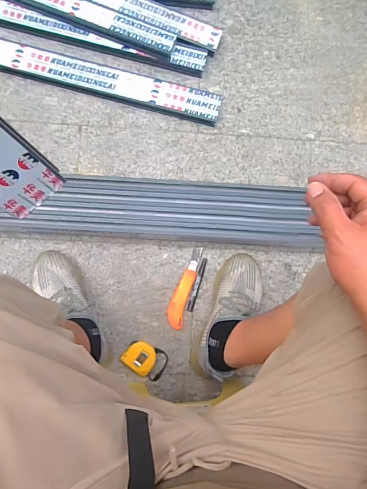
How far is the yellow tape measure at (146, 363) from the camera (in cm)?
80.6
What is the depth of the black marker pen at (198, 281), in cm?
85.0
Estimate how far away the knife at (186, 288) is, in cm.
84.7
